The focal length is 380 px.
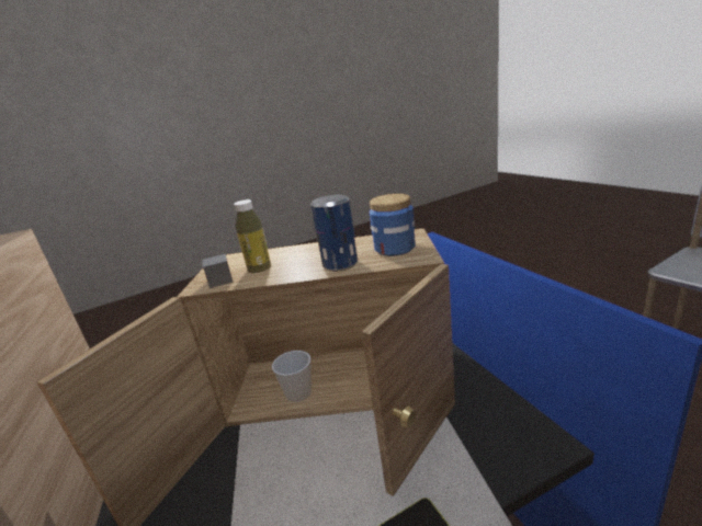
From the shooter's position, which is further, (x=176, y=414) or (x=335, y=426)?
(x=335, y=426)

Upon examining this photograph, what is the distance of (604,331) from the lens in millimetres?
763

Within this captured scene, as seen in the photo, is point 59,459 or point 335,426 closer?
point 59,459

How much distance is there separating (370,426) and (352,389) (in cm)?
10.1

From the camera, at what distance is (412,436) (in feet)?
1.98

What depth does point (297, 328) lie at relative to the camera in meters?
0.90

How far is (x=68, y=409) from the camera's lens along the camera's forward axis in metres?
0.49

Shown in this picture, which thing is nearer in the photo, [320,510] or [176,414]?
[320,510]

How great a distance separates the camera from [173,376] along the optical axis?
644 millimetres

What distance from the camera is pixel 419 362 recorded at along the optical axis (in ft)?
1.92

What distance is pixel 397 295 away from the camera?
0.86 meters

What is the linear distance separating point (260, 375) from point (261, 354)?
0.180 ft

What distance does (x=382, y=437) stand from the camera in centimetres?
53.5

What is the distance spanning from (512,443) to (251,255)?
0.56m

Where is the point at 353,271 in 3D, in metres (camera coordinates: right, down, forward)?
(0.005, 0.014, 0.649)

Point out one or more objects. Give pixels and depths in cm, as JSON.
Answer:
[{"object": "jar", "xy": [392, 225], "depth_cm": 65.8}, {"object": "can", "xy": [335, 232], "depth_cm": 62.6}, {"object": "bottle", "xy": [251, 238], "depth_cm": 68.0}, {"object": "cube", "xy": [217, 271], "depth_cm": 66.3}]

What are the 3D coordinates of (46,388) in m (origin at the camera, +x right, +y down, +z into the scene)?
(-0.378, 0.156, 0.468)

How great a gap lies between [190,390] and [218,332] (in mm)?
133
